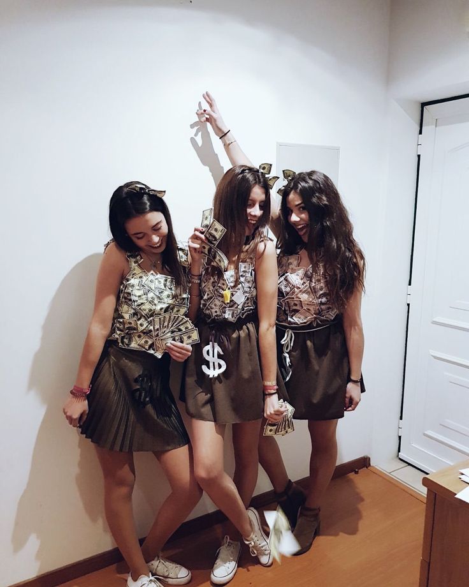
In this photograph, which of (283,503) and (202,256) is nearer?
(202,256)

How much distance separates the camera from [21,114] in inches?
65.7

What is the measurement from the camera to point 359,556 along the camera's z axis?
210cm

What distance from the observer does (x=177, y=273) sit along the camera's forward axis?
183cm

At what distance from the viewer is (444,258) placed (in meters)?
2.59

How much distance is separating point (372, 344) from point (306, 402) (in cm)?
89

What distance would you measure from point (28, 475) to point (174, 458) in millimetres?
577

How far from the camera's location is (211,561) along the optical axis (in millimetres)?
2092

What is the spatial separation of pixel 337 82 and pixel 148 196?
1.31 m

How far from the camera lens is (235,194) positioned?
1.75 metres

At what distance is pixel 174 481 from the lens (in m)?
1.87

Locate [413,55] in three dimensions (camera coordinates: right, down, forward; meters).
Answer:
(0.92, -1.23, 2.42)

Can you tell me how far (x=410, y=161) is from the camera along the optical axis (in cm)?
267

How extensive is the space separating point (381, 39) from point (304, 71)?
590mm

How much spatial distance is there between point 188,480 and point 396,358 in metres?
1.54

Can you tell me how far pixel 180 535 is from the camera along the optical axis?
2.23 metres

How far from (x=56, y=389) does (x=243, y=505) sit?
36.4 inches

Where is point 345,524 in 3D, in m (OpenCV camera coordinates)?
(0.55, 1.14, 2.32)

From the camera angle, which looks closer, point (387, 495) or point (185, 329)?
point (185, 329)

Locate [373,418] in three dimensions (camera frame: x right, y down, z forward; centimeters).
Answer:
(85, 76, 284)

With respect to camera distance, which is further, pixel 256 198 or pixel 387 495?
pixel 387 495
